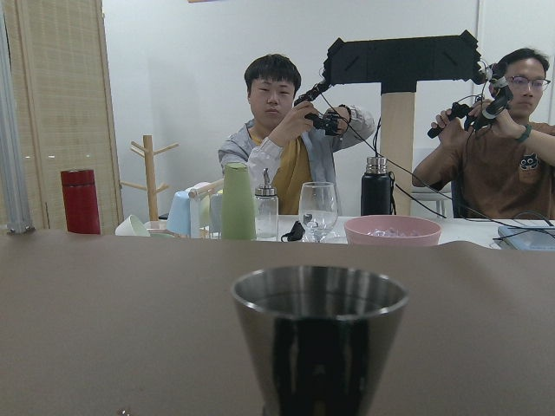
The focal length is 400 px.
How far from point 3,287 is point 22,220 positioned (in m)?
0.309

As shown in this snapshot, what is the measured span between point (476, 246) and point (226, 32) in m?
2.299

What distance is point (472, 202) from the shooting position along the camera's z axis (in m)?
1.685

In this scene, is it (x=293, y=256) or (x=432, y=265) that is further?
(x=293, y=256)

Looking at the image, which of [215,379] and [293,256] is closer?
[215,379]

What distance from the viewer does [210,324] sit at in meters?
0.422

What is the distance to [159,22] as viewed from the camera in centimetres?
257.6

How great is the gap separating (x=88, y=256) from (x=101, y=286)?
149 mm

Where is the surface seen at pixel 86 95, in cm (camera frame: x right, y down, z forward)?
(-84.4, -50.5, 177.2)

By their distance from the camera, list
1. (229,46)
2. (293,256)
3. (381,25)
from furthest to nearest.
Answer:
1. (229,46)
2. (381,25)
3. (293,256)

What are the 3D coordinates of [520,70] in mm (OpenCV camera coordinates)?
(904, -521, 1496)

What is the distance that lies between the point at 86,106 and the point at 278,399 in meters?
1.869

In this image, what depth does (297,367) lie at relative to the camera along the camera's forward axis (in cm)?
19.0

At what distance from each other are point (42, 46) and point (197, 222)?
3.959 ft

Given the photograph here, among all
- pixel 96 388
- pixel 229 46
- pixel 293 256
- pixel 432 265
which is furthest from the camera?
pixel 229 46

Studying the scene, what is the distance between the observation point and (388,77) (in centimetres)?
118.7

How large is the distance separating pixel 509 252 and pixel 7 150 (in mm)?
902

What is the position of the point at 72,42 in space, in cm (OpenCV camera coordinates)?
(-86.2, -70.7, 168.6)

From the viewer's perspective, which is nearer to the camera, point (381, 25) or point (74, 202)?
point (74, 202)

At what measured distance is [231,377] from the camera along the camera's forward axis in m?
0.331

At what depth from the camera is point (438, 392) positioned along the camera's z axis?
306 mm

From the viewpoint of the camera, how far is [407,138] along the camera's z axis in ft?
3.962

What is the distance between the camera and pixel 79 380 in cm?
33.0
